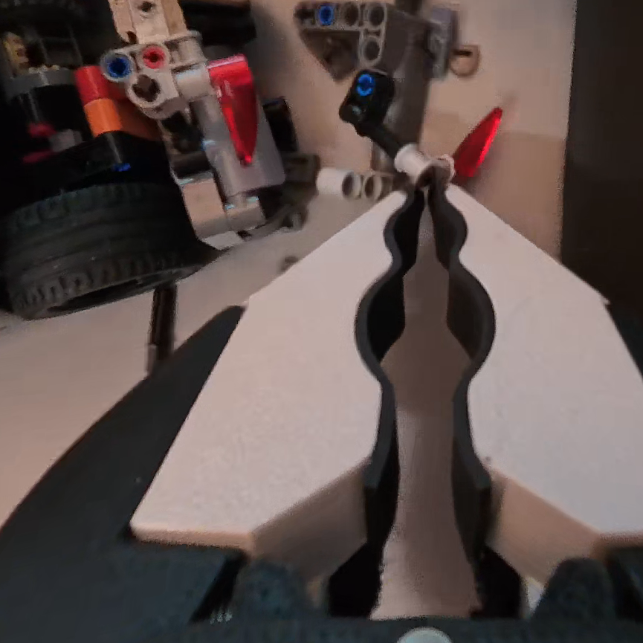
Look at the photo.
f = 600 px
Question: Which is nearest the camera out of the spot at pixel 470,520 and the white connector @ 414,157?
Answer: The spot at pixel 470,520

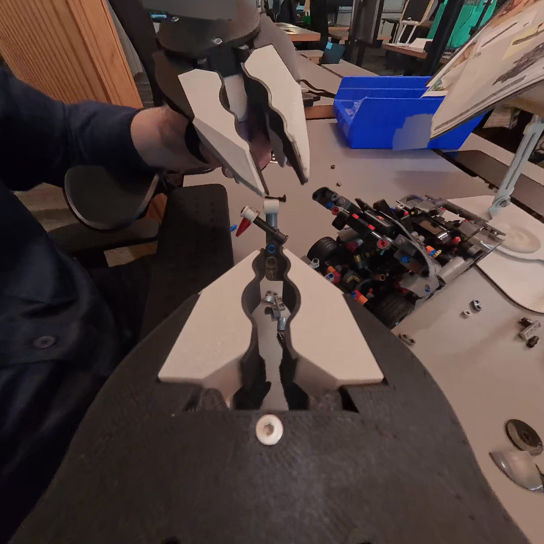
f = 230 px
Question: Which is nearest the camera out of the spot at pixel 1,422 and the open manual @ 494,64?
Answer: The spot at pixel 1,422

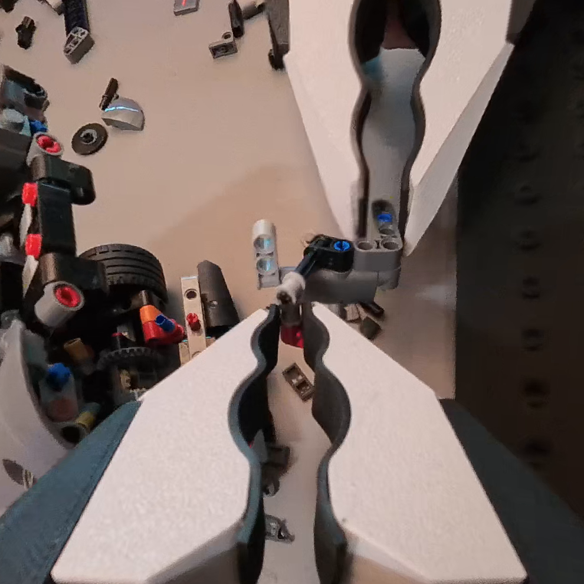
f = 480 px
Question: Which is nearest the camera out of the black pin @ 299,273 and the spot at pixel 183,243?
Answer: The black pin @ 299,273

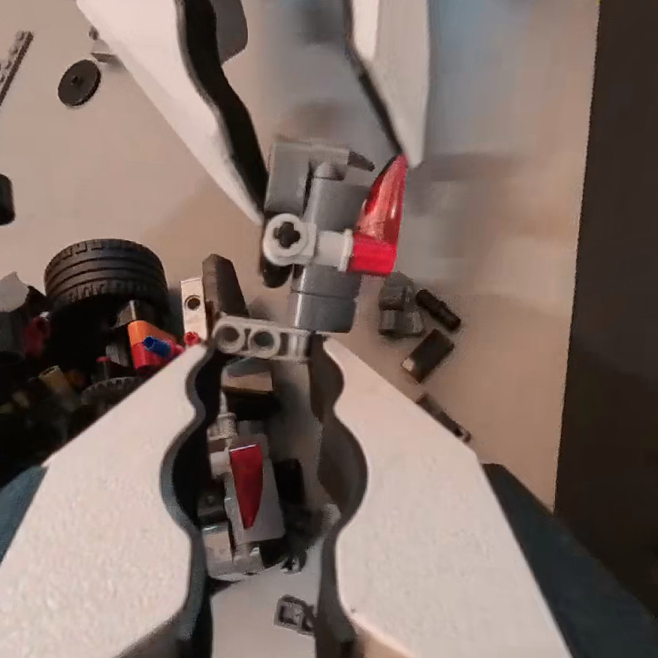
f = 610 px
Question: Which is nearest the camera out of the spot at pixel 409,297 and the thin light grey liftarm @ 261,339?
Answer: The thin light grey liftarm @ 261,339

